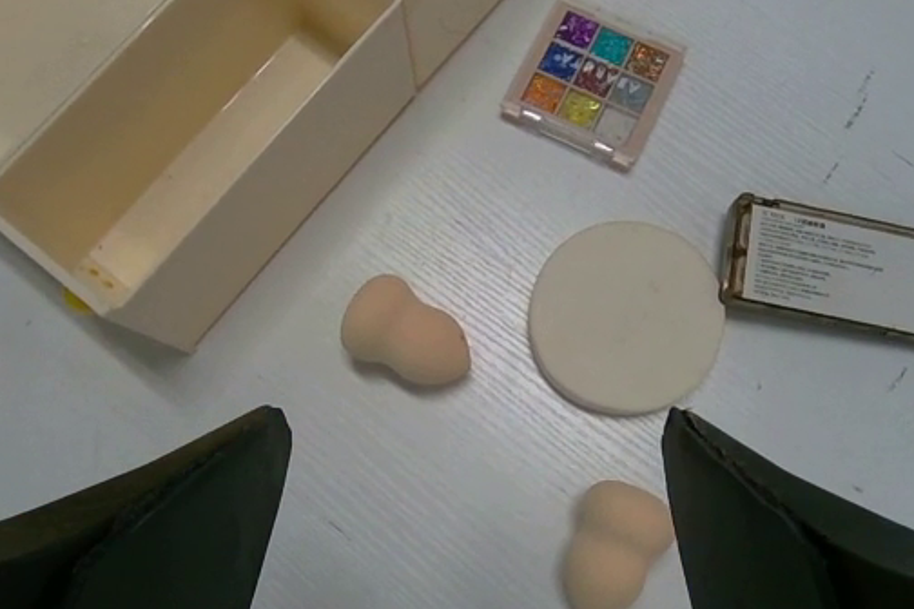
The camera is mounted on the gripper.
The pale wooden three-compartment tray and the multicolour palette: which one is nearer to the camera?
The pale wooden three-compartment tray is in front.
would the multicolour palette be more than 10 cm across
(Y/N)
N
